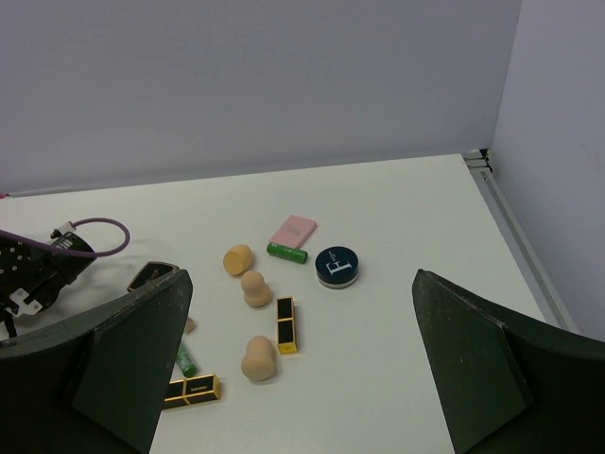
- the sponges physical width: 40 mm
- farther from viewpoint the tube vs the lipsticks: the tube
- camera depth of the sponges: 437 mm
